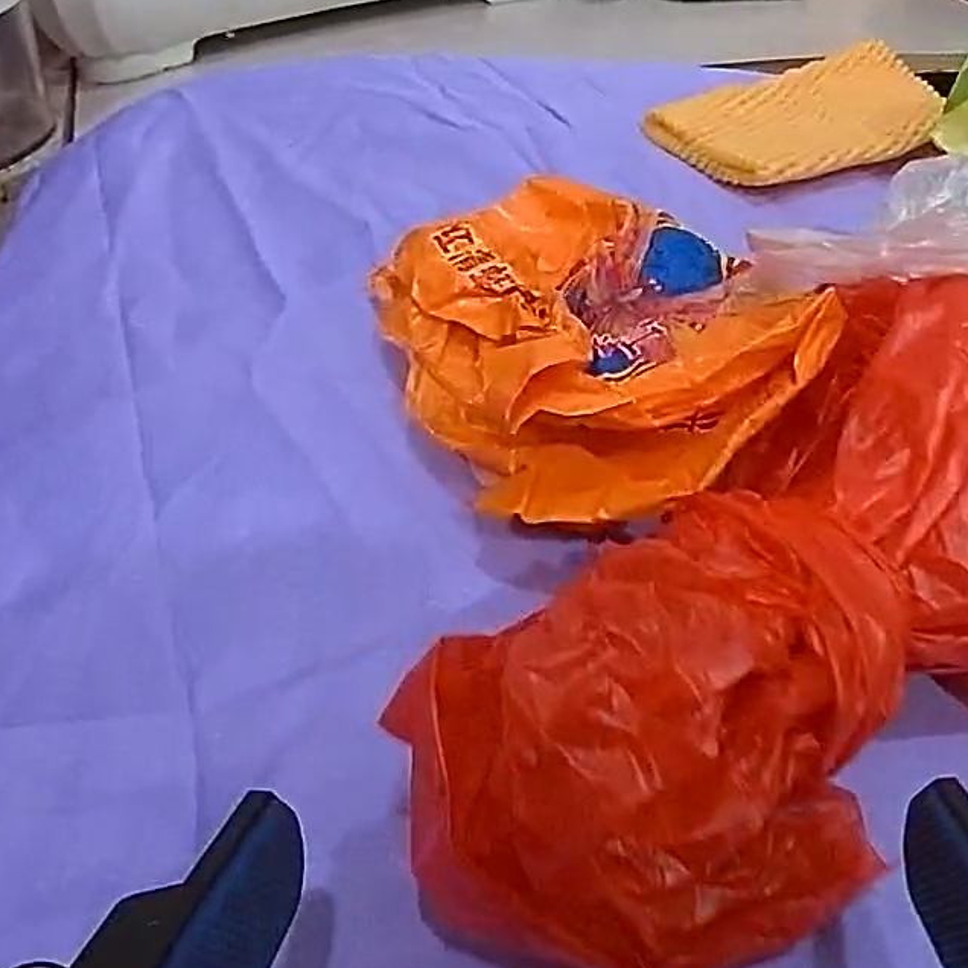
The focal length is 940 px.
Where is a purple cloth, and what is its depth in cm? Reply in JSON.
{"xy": [108, 527], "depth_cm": 19.7}
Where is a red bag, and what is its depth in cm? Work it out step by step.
Pixel: (793, 679)
Opposite edges: (425, 894), (904, 637)
Apparent span = sqrt((904 - 425)^2 + (894 - 637)^2) = 544 px
Real span: about 7.8 cm
Distance = focal length * real span / apparent span = 940 * 7.8 / 544 = 13.5 cm
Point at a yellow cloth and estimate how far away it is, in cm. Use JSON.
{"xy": [793, 116], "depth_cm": 32.8}
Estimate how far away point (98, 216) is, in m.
0.29
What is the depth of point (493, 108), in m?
0.34
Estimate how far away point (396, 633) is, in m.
0.18
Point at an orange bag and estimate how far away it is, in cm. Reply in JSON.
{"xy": [595, 375], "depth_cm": 17.6}
